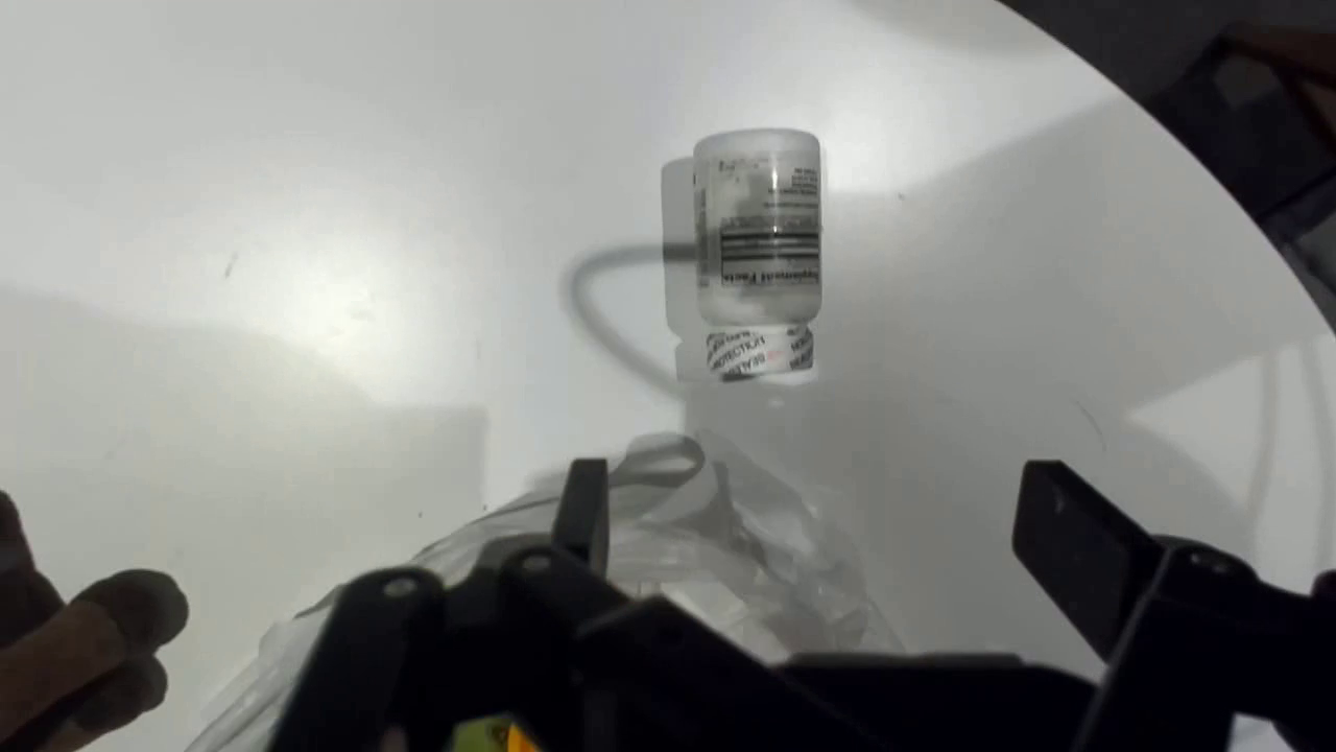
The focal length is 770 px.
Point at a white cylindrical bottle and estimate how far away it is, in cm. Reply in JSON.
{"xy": [758, 165], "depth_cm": 26.3}
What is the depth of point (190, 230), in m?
0.287
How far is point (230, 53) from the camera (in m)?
0.279
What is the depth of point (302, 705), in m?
0.086
